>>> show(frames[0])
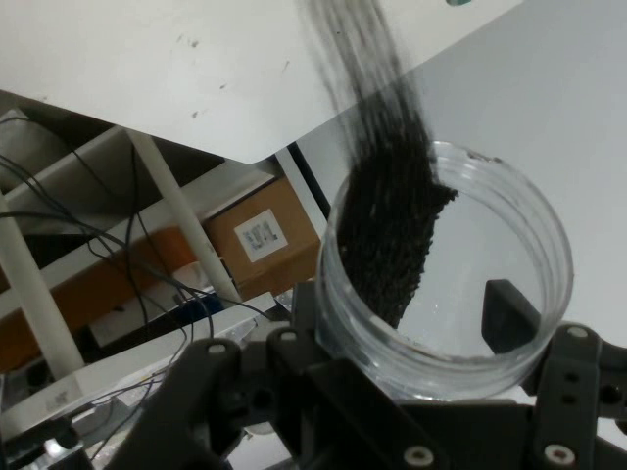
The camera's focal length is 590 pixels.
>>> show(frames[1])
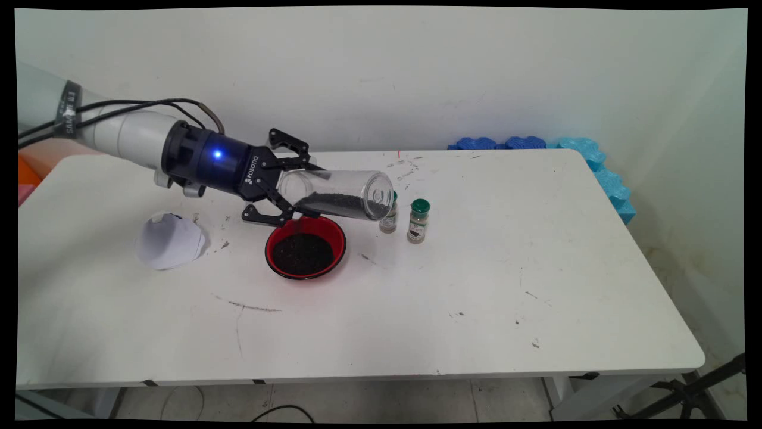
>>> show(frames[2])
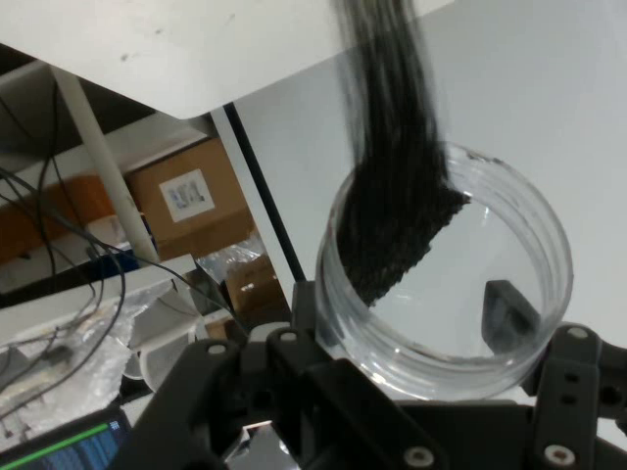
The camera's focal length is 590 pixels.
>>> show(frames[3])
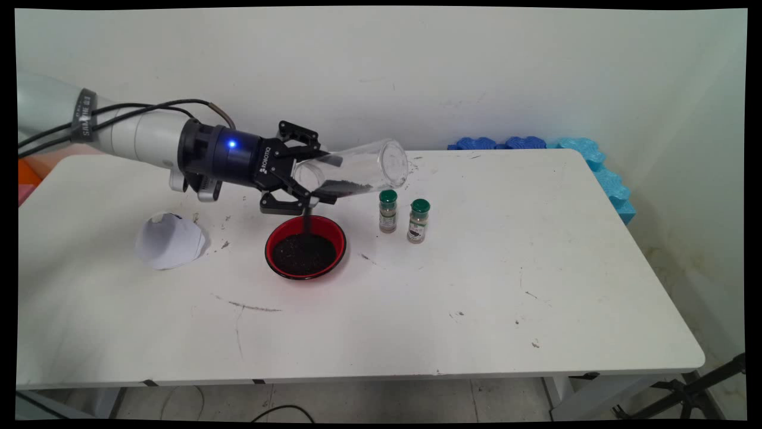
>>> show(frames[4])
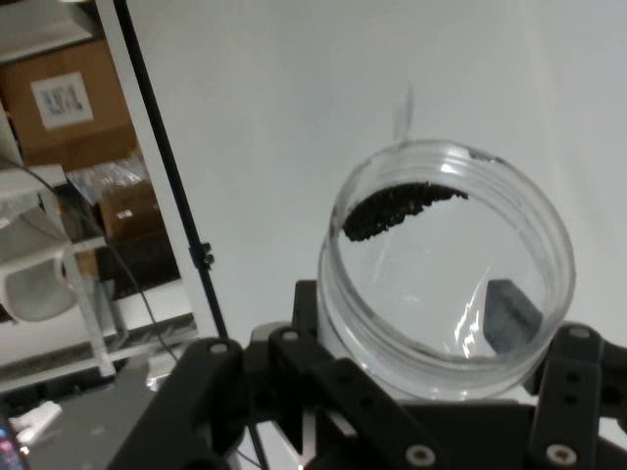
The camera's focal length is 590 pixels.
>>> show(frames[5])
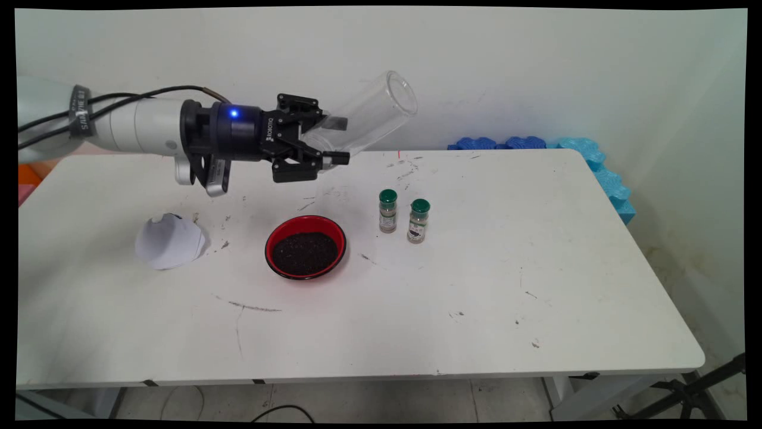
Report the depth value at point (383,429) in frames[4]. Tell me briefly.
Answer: Point (383,429) in frames[4] is at a depth of 10 cm.
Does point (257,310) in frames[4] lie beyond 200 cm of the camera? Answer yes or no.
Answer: no
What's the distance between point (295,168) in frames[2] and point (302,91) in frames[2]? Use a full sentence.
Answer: The vector from point (295,168) in frames[2] to point (302,91) in frames[2] has a length of 14 cm.
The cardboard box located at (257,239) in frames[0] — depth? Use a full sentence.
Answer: Along the camera's viewing axis, the cardboard box located at (257,239) in frames[0] is 137 cm out.
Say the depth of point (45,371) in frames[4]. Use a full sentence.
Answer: The image puts point (45,371) in frames[4] at a depth of 302 cm.
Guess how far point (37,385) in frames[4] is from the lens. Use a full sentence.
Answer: The estimated depth of point (37,385) in frames[4] from the camera is 310 cm.
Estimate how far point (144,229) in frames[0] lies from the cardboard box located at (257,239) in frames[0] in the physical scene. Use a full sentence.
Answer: The cardboard box located at (257,239) in frames[0] and point (144,229) in frames[0] sit about 25 cm from each other.
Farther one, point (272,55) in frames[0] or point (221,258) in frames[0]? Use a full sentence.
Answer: From the camera's viewpoint, the farther of point (272,55) in frames[0] and point (221,258) in frames[0] is point (221,258) in frames[0].
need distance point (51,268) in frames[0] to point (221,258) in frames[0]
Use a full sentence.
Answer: The actual distance between point (51,268) in frames[0] and point (221,258) in frames[0] is close to 37 cm.
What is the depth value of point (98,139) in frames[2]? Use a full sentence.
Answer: The z-distance from the camera to point (98,139) in frames[2] is 113 cm.
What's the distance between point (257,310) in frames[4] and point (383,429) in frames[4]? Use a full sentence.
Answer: The distance of point (257,310) in frames[4] from point (383,429) in frames[4] is about 103 cm.
